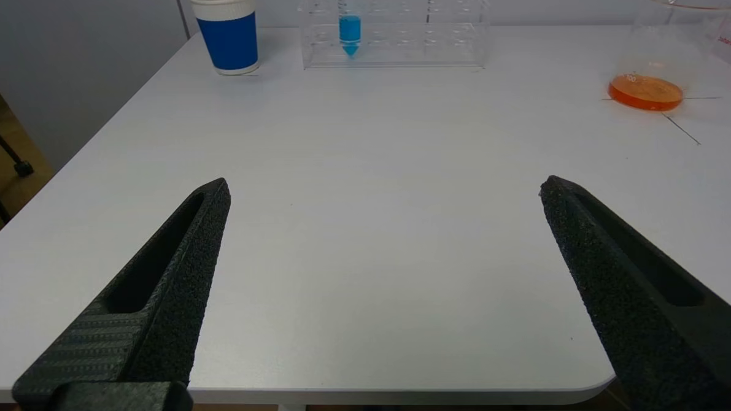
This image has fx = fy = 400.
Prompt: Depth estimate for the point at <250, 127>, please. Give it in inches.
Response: 17.7 in.

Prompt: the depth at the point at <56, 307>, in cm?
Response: 27.9 cm.

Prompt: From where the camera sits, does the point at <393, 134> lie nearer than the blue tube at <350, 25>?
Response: Yep.

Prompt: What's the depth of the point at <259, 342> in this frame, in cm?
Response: 26.0 cm.

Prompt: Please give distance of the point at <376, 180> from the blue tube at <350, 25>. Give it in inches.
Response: 9.9 in.

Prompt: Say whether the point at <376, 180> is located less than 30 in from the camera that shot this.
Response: Yep.

